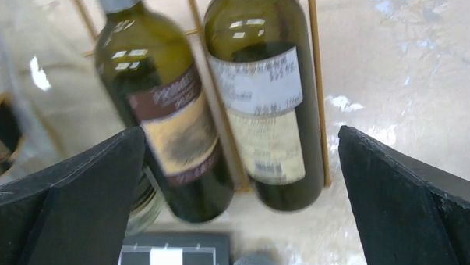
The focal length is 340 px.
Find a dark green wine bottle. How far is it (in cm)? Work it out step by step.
Location: (264, 95)
Opposite edges: (210, 62), (310, 45)
Size in the image = √((310 - 210)² + (62 - 45)²) = 101 px
True size ≈ 7.0 cm
Distance from the camera = focal length · true size / size in the image = 340 · 7.0 / 101 = 23.6 cm
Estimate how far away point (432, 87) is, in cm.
36.3
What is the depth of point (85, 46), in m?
0.44
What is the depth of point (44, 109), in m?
0.26
